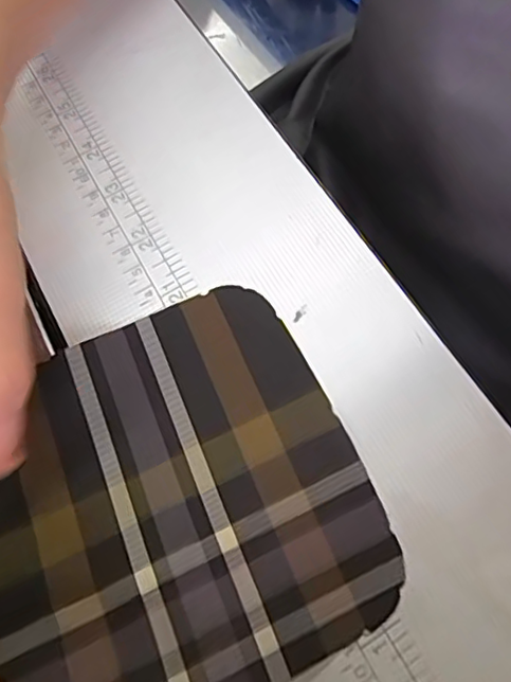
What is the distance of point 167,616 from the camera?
21.4 centimetres

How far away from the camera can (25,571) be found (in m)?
0.217

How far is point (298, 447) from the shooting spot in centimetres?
23.0

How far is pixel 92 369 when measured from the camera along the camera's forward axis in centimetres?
23.6

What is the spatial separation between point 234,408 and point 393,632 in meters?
0.079

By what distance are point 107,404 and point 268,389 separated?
0.058 meters

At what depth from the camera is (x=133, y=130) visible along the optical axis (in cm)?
26.8

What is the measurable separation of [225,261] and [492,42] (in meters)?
0.125

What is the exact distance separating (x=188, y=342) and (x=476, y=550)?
113 millimetres

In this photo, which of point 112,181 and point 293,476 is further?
point 112,181

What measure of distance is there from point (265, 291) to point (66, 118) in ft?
0.399

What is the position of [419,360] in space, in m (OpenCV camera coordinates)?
(0.058, 0.005, 0.239)

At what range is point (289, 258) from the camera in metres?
0.249

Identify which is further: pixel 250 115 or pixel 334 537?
pixel 250 115

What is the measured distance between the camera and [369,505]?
8.90 inches

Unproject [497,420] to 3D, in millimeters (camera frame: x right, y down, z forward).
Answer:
(81, 24, 232)

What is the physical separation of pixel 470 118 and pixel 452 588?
0.152 meters

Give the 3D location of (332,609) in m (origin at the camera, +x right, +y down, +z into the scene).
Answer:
(0.022, 0.077, 0.217)

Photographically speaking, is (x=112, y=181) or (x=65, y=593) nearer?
(x=65, y=593)

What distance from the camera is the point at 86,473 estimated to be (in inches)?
8.93

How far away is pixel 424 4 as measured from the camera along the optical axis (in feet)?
0.687
